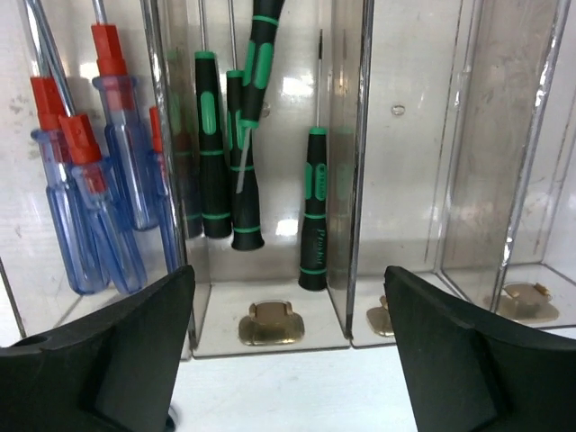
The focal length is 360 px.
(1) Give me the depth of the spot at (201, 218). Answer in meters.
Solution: 0.200 meters
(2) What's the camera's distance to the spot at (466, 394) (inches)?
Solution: 3.1 inches
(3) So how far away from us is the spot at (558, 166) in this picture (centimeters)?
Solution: 22.7 centimeters
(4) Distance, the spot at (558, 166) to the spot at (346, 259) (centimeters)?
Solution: 16.2 centimeters
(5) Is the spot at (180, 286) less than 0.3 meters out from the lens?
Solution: Yes
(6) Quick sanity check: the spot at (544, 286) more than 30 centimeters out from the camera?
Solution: No
